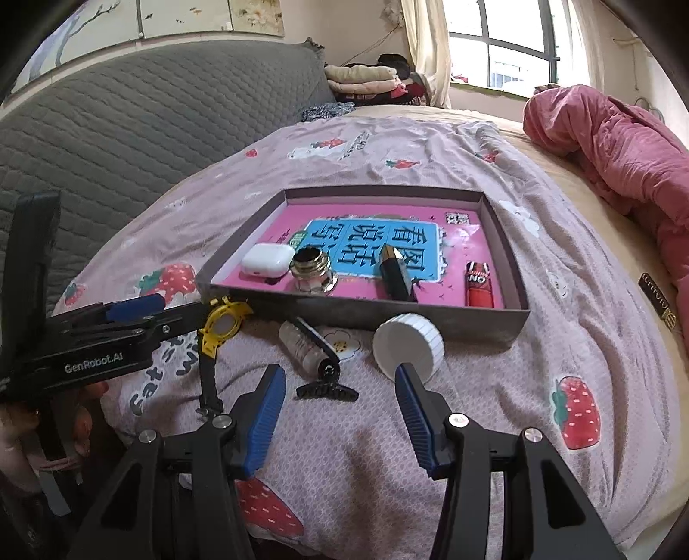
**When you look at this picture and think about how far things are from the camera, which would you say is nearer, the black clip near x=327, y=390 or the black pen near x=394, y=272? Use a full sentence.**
From the camera's viewpoint, the closer of the black clip near x=327, y=390 and the black pen near x=394, y=272 is the black clip.

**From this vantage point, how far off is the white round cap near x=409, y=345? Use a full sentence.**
The distance between the lens and the white round cap near x=409, y=345 is 16.9 cm.

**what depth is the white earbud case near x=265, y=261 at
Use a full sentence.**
Relative to the camera, the white earbud case near x=265, y=261 sits at a depth of 26.3 cm.

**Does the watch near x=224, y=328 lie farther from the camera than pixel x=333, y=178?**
no

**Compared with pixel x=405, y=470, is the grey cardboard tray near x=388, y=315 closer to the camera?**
no

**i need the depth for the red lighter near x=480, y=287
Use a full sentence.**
The estimated depth of the red lighter near x=480, y=287 from the camera is 20.6 cm.

